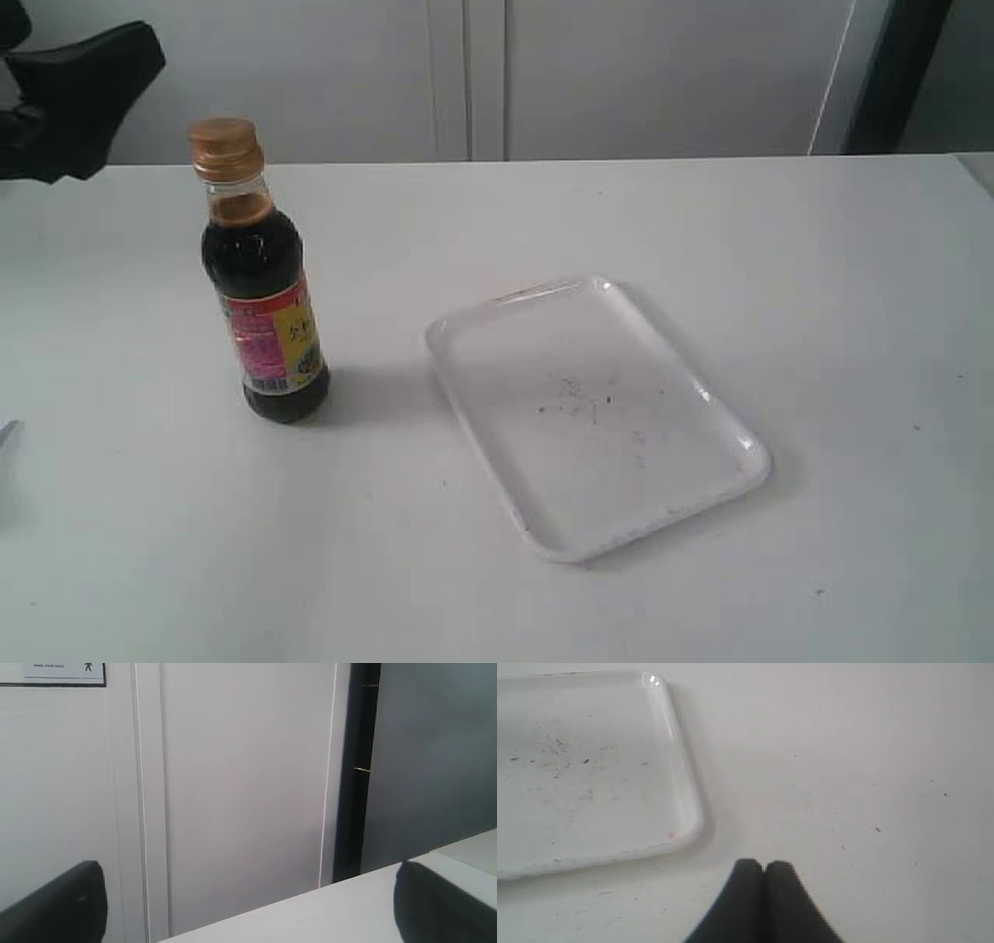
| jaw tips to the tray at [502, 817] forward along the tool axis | 21.5cm. |
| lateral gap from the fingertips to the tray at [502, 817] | Left by 17.7cm. |
